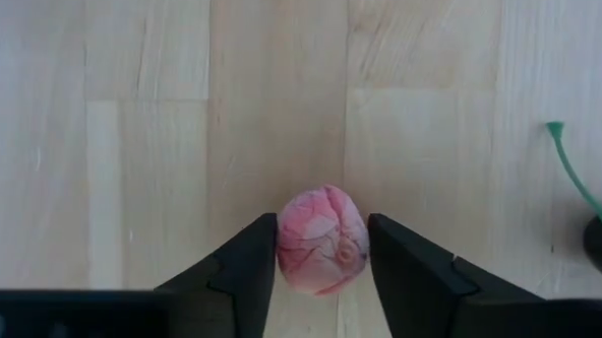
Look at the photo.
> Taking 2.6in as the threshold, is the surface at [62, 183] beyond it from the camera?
Yes
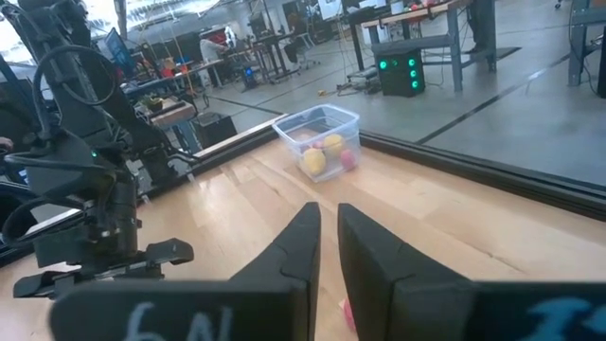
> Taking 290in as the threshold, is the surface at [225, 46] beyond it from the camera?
No
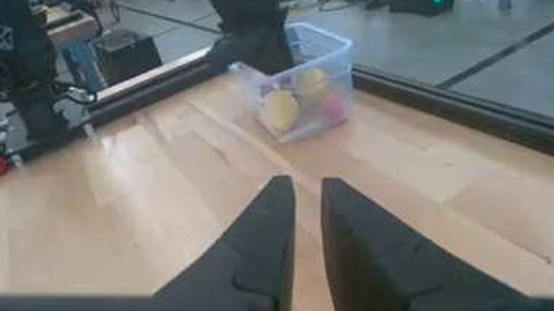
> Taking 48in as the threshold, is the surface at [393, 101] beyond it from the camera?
No
